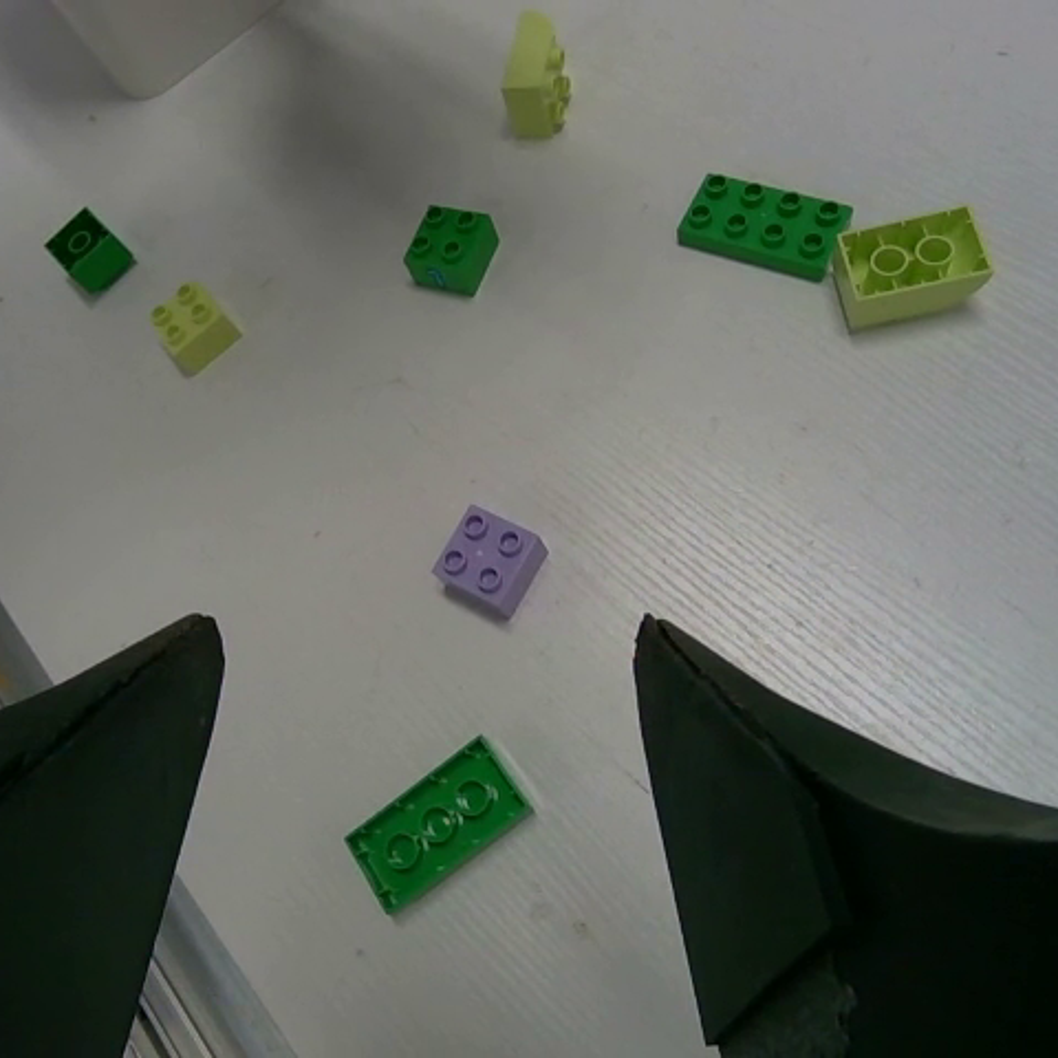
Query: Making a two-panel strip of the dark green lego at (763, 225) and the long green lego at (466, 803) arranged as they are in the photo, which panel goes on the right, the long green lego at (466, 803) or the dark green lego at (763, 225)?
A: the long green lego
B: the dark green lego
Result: B
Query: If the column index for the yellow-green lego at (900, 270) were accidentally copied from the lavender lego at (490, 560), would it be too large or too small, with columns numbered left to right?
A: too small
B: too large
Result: A
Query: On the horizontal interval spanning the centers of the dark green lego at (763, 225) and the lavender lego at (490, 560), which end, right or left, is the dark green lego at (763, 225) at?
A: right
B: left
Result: A
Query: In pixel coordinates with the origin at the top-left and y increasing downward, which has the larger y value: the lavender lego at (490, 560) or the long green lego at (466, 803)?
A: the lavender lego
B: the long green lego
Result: B
